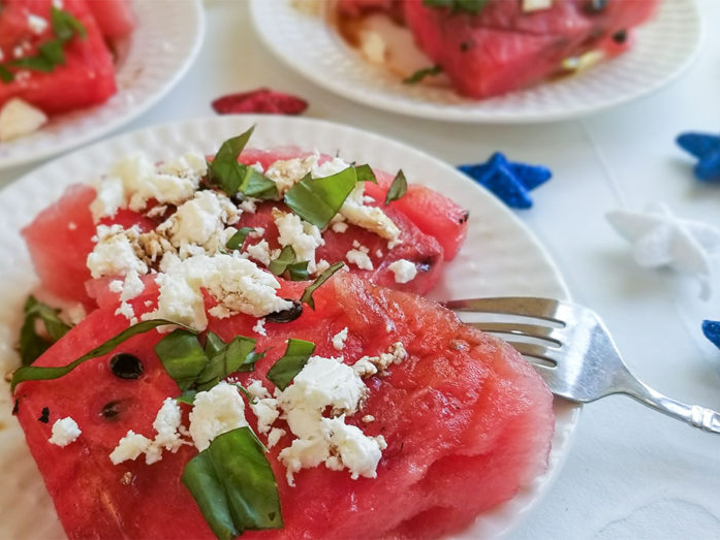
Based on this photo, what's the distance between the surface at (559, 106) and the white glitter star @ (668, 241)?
0.09 m
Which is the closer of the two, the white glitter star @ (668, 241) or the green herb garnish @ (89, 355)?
the green herb garnish
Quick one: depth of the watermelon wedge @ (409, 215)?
0.34 m
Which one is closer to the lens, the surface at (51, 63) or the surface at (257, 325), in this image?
the surface at (257, 325)
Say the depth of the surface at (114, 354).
0.29 m
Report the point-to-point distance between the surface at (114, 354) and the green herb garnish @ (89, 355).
0.01 m
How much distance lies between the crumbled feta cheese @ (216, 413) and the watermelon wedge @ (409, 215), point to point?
0.12 m
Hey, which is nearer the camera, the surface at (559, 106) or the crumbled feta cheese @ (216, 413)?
the crumbled feta cheese @ (216, 413)
